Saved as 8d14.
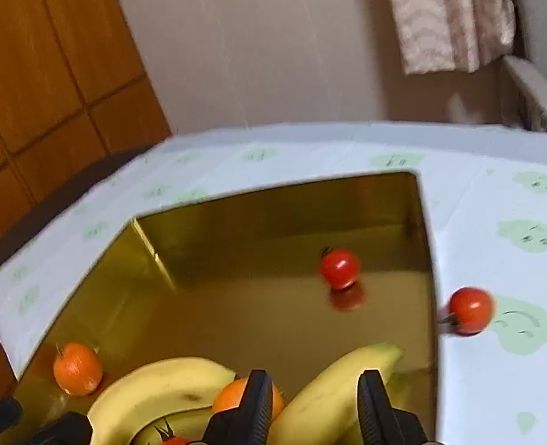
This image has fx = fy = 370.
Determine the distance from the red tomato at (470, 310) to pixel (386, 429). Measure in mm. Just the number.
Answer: 138
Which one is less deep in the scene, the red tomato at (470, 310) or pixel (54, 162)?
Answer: red tomato at (470, 310)
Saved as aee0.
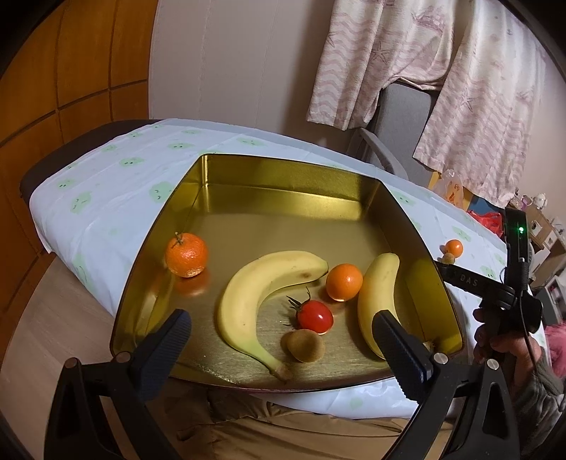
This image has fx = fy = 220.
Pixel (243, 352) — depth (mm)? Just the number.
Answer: 150
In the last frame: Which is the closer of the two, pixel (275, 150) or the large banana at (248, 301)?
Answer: large banana at (248, 301)
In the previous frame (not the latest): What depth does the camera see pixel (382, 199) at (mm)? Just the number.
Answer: 285
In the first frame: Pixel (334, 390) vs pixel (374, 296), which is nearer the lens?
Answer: pixel (334, 390)
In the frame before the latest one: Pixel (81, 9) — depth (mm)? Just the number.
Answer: 1218
